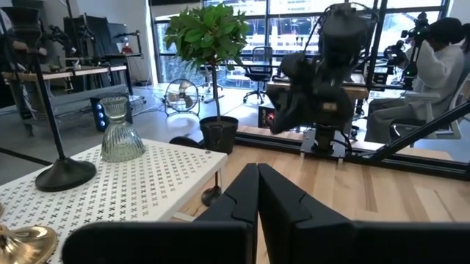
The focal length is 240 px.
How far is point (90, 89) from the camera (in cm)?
364.3
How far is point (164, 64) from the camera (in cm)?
505.8
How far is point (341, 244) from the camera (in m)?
0.038
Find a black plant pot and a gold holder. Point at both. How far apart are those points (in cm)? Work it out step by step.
Black plant pot: at (219, 131), depth ≈ 72.3 cm
Gold holder: at (28, 244), depth ≈ 21.7 cm
Offset in the image plane ≈ 17.8 cm
Depth offset = 72.3 - 21.7 = 50.6 cm
Total distance = √(offset in the image plane² + depth offset²) = √(17.8² + 50.6²) = 53.6 cm
